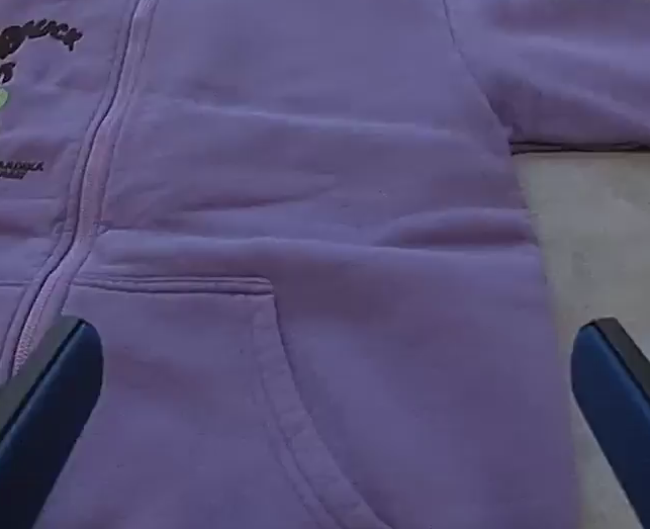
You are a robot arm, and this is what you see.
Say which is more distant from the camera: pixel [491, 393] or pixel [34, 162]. It would be pixel [34, 162].
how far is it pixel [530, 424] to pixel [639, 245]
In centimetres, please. I get 13.4 cm.
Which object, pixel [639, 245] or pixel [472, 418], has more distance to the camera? Pixel [639, 245] is farther.
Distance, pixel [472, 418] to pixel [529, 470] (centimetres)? About 3.4 cm.
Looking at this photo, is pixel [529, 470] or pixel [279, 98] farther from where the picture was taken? pixel [279, 98]
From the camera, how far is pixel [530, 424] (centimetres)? Somewhere near 24.9 cm.
